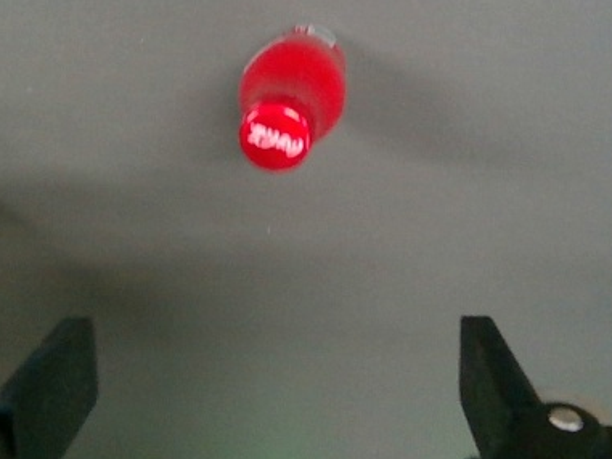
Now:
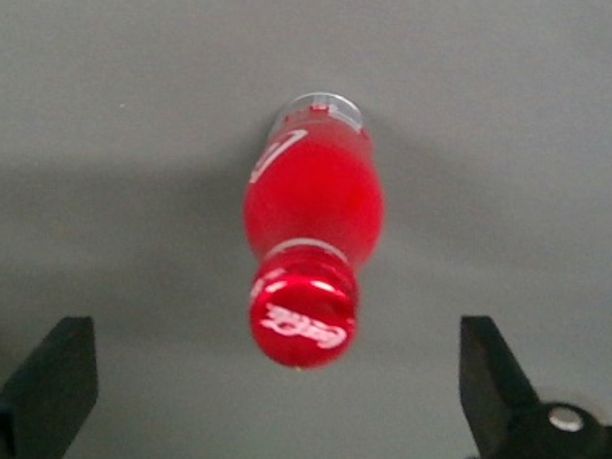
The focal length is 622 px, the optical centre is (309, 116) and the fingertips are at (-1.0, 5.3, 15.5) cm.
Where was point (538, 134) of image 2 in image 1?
[485, 50]
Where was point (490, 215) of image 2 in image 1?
[449, 120]
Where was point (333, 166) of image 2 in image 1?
[304, 55]
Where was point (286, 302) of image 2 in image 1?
[263, 121]
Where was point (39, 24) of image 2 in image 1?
out of view
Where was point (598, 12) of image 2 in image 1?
out of view
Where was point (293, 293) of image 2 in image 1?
[268, 117]
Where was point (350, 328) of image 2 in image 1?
[308, 142]
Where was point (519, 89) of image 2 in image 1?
[467, 13]
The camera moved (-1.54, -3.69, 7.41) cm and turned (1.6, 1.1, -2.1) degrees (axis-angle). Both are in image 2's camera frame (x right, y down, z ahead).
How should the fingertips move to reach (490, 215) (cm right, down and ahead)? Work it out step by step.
Same point in image 1: (449, 120)
Lens distortion: small
Corrected for the turn = (449, 120) rotated by (-1.6, -1.1, 2.1) degrees = (436, 142)
Disparity in y = 142 − 215 = -73 px
Pixels from centre = 142 − 116 = 26 px
Depth = (focal length × move down − pixels from centre × move ahead) / disparity = (622 × (-3.69) − 26 × 7.41) / (-73) = (-2295.18 − 192.66) / (-73) = -2487.84 / (-73) = 34.1 cm
Right of the camera = (x − centre x) × depth / focal length = (490 − 309) × 34.1 / 622 = 9.9 cm
Down from the camera = (y − centre y) × depth / focal length = (215 − 116) × 34.1 / 622 = 5.4 cm
Offset = (right, down, depth) − fingertips = (9.9, 5.4, 34.1) − (-1.0, 5.3, 15.5) = (10.9, 0.1, 18.6) cm
Between the fingers? no
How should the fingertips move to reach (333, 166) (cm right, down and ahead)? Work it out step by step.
Same point in image 1: (304, 55)
Lens distortion: small
Corrected for the turn = (304, 55) rotated by (-1.6, -1.1, 2.1) degrees = (294, 72)
Disparity in y = 72 − 166 = -94 px
Pixels from centre = 72 − 116 = -44 px
Depth = (focal length × move down − pixels from centre × move ahead) / disparity = (622 × (-3.69) − (-44) × 7.41) / (-94) = (-2295.18 − (-326.04)) / (-94) = -1969.14 / (-94) = 20.9 cm
Right of the camera = (x − centre x) × depth / focal length = (333 − 309) × 20.9 / 622 = 0.8 cm
Down from the camera = (y − centre y) × depth / focal length = (166 − 116) × 20.9 / 622 = 1.7 cm
Offset = (right, down, depth) − fingertips = (0.8, 1.7, 20.9) − (-1.0, 5.3, 15.5) = (1.8, -3.6, 5.4) cm
Between the fingers? no
